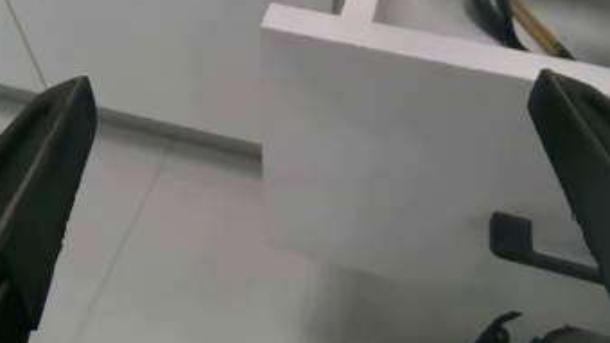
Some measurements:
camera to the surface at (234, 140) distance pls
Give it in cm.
81.9 cm
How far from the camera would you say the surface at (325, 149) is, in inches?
11.6 in
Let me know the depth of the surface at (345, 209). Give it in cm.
33.6 cm
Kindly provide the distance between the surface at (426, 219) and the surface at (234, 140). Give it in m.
0.525 m
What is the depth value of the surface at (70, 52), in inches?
26.9 in
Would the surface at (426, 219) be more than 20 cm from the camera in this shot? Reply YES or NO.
YES
